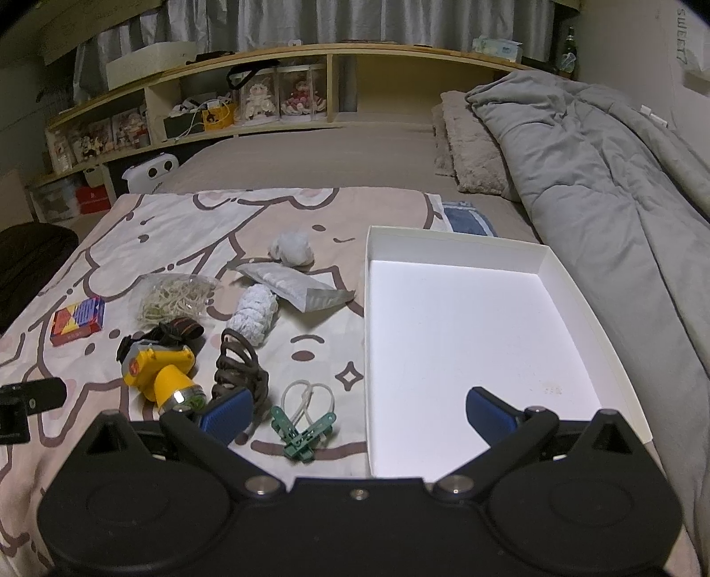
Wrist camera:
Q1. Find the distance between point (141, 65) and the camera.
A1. Looks like 72.0 cm.

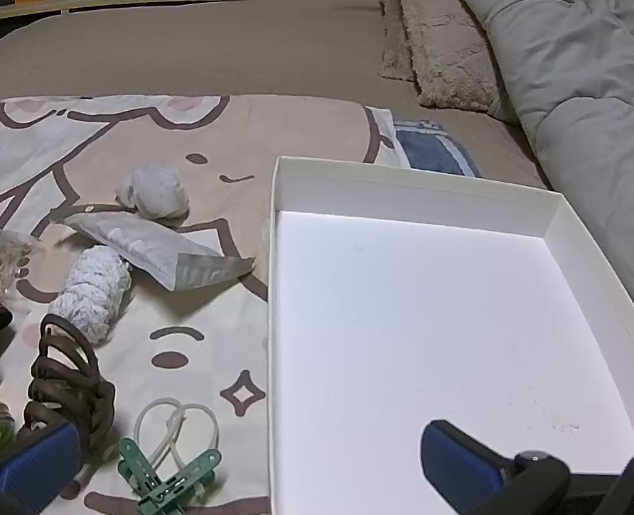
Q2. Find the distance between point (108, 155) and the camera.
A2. Looks like 51.6 cm.

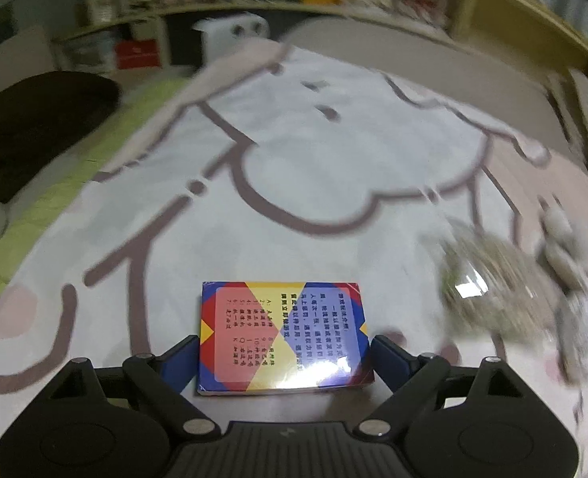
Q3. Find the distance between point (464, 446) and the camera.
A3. Looks like 4.4 cm.

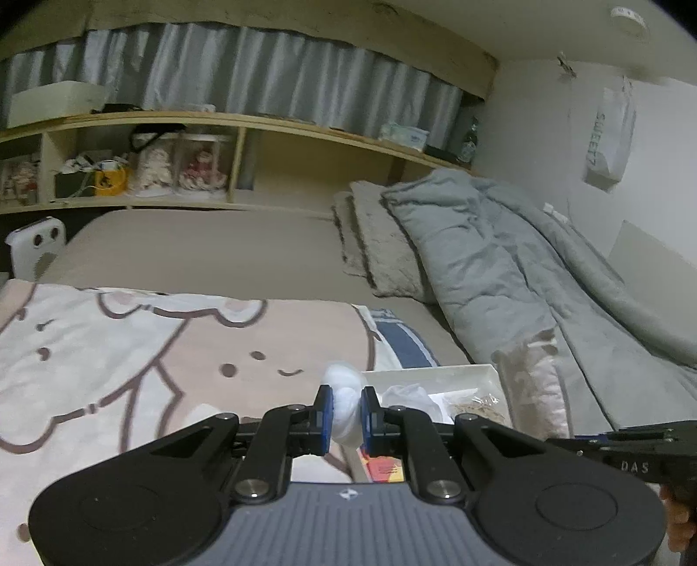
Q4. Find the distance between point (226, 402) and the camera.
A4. Looks like 36.8 cm.

